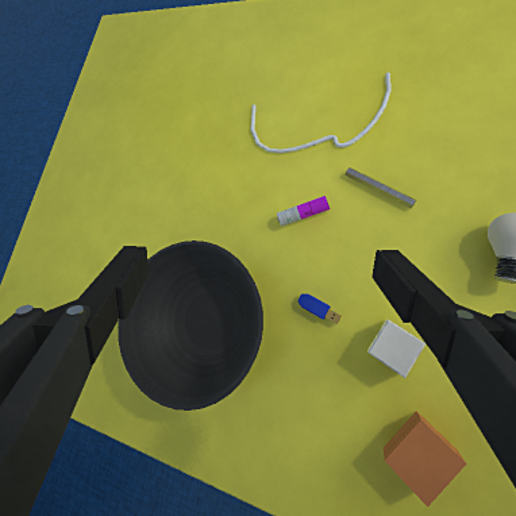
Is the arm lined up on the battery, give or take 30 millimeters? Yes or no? no
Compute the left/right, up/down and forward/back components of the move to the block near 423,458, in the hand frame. Reaching the block near 423,458 means the fingers travel 116 millimeters right, 166 millimeters down and 27 millimeters forward.
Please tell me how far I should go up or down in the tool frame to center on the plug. Looking through the wrist camera, the vertical separation between the gripper's forward line and the plug is 108 millimeters down.
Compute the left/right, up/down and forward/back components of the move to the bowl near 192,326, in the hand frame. Relative to the jaws and in their own frame, the bowl is 59 millimeters left, 148 millimeters down and 147 millimeters forward.
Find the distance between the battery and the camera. The picture puts the battery at a depth of 330 millimeters.
